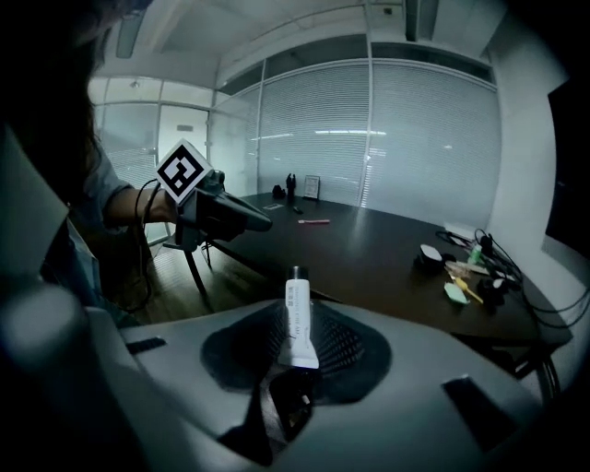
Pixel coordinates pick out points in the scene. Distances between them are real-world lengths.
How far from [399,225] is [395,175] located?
1.697ft

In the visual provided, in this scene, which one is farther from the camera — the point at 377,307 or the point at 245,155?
the point at 245,155

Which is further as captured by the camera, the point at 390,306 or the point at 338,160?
the point at 338,160

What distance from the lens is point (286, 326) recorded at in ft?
0.317

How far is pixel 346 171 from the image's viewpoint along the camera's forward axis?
4.010 feet

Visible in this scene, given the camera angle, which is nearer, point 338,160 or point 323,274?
point 323,274

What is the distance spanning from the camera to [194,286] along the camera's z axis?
1116 millimetres

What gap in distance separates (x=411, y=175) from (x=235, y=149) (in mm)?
2243

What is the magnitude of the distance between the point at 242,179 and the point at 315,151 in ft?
3.863

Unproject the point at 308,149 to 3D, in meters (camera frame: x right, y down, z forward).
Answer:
(0.119, -0.872, 1.328)

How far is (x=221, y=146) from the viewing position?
77.73 inches

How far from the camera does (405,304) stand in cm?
25.6

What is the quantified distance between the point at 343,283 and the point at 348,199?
44.64 inches

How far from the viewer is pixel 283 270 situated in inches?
14.60

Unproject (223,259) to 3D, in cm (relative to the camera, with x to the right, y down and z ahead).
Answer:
(-87.1, 31.4, 152.9)

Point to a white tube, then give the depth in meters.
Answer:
(301, 339), 0.091 meters

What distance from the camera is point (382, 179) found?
107.9 cm

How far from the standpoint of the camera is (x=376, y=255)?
0.458m
